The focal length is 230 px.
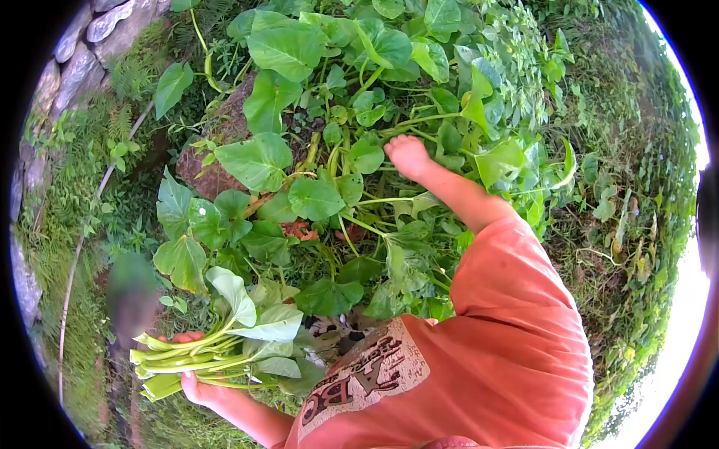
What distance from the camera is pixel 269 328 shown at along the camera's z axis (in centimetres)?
27.0

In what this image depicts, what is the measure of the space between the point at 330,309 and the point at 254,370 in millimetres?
193

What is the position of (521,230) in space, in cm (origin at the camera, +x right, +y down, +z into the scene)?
(22.0, 1.1, 26.5)

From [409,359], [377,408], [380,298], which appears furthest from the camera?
[380,298]

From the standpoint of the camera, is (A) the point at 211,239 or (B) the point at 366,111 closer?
(A) the point at 211,239

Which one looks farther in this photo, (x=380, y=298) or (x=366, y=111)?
(x=380, y=298)

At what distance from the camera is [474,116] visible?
1.135 ft

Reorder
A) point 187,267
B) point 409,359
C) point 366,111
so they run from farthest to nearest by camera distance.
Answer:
point 366,111 > point 187,267 > point 409,359

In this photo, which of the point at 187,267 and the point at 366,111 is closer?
the point at 187,267

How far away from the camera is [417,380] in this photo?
0.201 meters

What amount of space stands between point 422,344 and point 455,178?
0.274m

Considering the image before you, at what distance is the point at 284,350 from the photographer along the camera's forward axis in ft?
0.995

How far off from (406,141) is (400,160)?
1.90 inches

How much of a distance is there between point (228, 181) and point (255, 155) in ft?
0.691

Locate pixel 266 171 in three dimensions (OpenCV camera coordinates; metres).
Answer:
(-0.177, -0.094, 0.392)

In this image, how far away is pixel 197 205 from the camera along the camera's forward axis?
338 millimetres

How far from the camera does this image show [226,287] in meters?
0.270

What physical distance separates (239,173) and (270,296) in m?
0.217

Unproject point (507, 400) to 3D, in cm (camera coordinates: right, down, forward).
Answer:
(12.3, 15.2, 12.1)

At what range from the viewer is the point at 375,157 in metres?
0.465

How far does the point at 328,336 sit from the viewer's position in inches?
23.59

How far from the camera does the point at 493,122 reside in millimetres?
370

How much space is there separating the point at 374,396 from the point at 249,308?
18.5 centimetres
